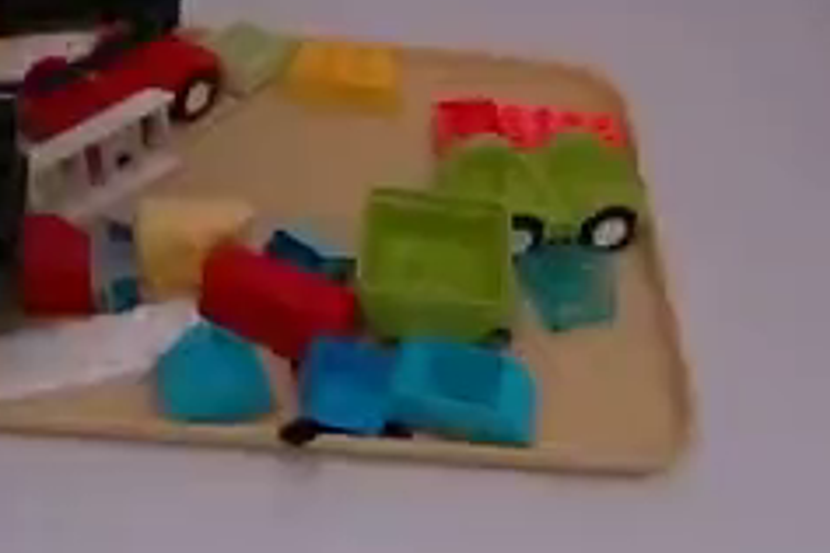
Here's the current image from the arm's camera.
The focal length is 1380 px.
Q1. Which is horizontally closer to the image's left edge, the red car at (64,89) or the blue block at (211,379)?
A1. The red car

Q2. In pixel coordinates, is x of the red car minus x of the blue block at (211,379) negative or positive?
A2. Negative

